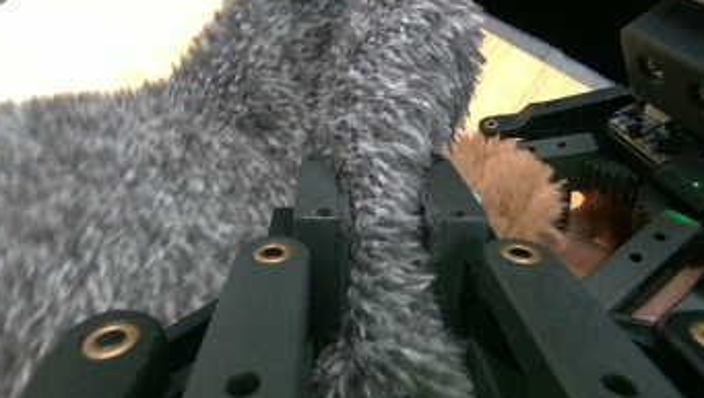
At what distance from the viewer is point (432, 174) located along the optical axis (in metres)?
0.100

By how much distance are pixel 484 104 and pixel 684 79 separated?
207 millimetres

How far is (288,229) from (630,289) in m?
0.090

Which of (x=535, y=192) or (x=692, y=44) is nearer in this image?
(x=692, y=44)

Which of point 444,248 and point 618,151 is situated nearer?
point 444,248

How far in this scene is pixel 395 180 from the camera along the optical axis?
0.095 metres

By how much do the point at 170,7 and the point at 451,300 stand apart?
0.315 meters

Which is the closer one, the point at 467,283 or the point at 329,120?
the point at 467,283

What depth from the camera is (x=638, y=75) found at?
129 millimetres

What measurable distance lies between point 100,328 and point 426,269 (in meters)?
0.057

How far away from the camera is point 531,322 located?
0.200ft

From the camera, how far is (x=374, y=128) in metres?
0.098

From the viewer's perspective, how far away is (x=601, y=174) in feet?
0.496

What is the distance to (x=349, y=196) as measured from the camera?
3.73 inches

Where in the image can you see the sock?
(164,184)

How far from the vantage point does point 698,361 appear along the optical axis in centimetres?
5.7

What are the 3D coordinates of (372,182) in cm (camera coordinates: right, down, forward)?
(0.4, -0.3, 9.4)

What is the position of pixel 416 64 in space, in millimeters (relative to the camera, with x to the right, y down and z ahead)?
(15, -31, 103)
